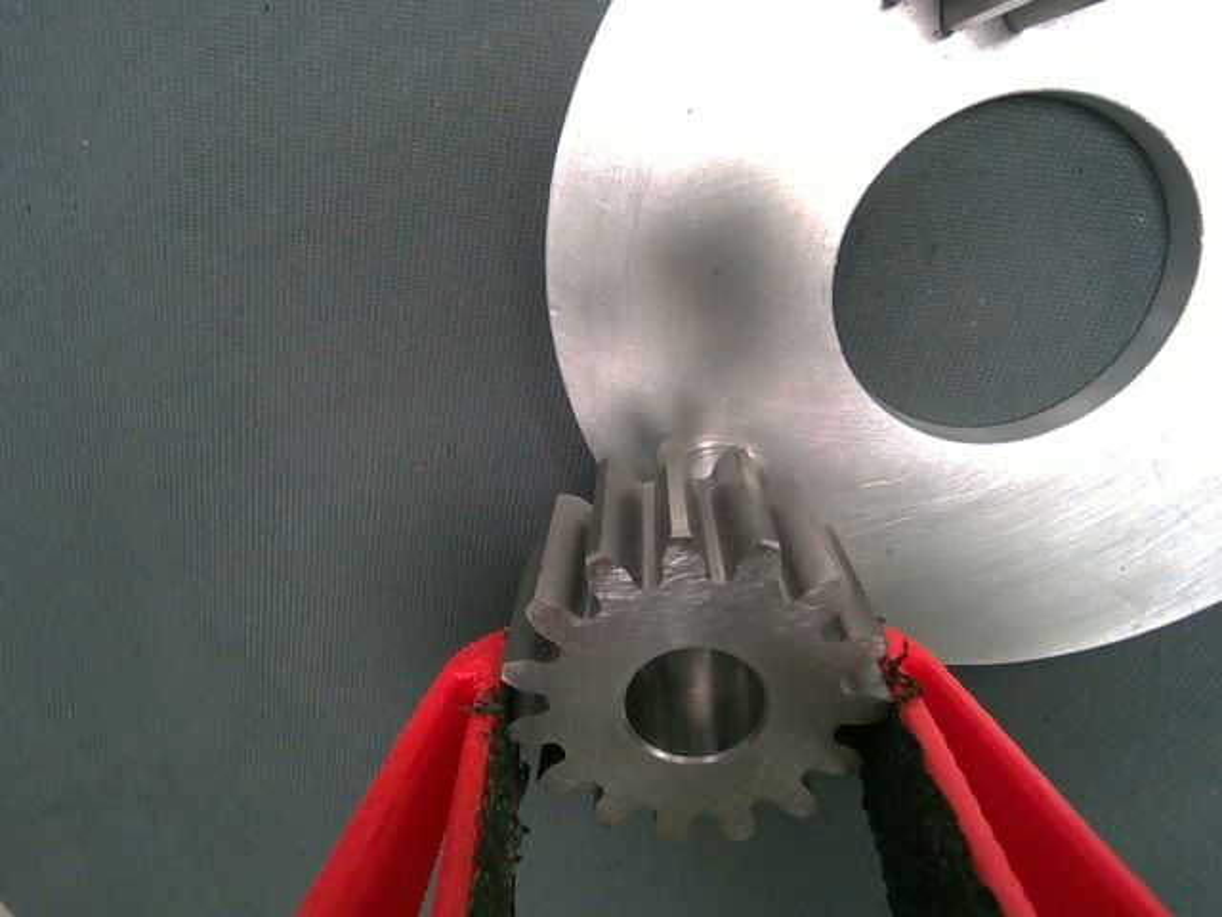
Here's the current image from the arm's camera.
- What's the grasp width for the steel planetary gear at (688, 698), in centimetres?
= 3.9
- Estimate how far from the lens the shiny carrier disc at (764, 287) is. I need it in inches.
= 4.2
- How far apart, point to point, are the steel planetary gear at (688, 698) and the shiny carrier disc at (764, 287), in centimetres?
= 5.9
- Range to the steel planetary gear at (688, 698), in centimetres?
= 8.5
